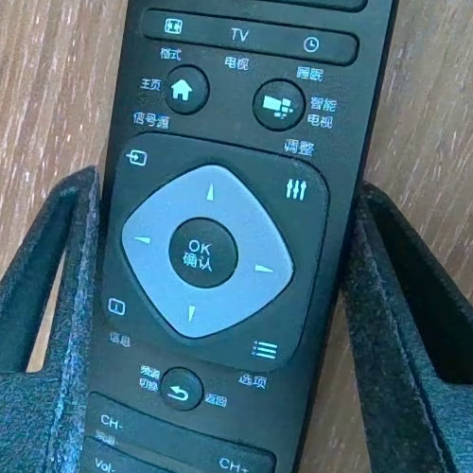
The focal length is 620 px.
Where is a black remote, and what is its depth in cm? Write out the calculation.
Position in the image: (257, 32)
Endpoints: (105, 167), (350, 208)
Apparent span = √((350 - 105)² + (208 - 167)²) = 248 px
Physical span ≈ 4.7 cm
Distance = focal length × physical span / apparent span = 620 × 4.7 / 248 = 11.8 cm
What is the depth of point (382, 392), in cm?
9.0
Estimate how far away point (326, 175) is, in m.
0.108
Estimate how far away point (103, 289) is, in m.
0.123
